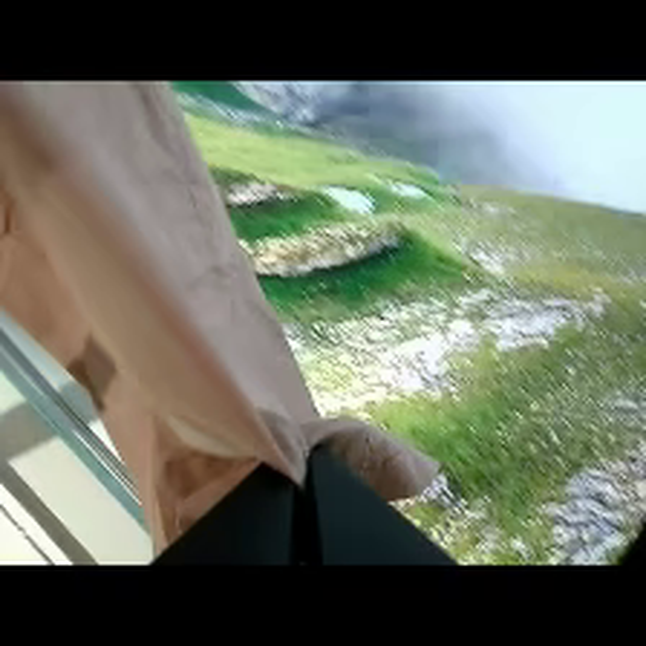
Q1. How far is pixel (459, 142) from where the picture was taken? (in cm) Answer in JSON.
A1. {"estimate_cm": 64.8}

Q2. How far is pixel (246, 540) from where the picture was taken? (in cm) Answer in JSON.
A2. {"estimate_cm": 11.2}

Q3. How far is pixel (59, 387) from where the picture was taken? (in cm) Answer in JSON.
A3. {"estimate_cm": 54.3}

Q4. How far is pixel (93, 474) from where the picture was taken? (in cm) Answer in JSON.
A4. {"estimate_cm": 53.7}

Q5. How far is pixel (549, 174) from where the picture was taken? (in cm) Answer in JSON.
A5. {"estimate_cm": 65.6}

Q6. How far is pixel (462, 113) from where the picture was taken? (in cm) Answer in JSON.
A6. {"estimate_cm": 65.3}

